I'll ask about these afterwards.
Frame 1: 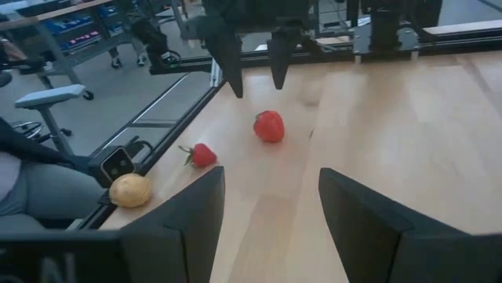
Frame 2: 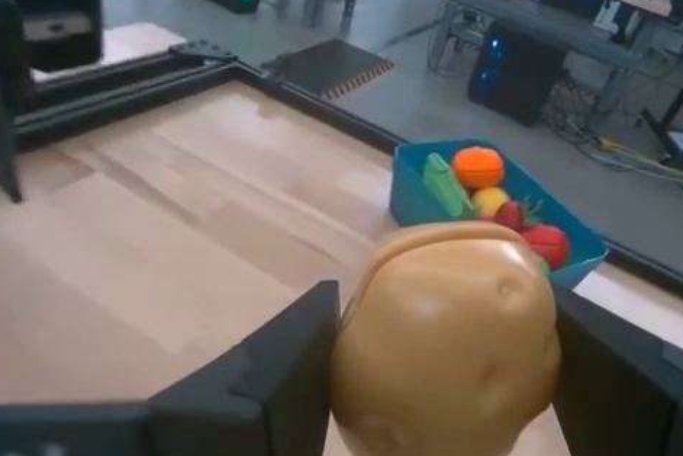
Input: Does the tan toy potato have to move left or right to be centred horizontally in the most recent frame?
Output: Left
